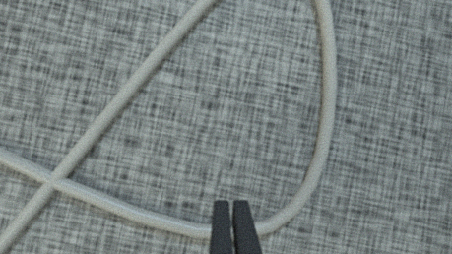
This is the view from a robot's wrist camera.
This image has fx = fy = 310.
pixel (335, 252) lateral side vs the fingertips: right
remaining gripper advance to pixel (335, 252): 1.1 inches
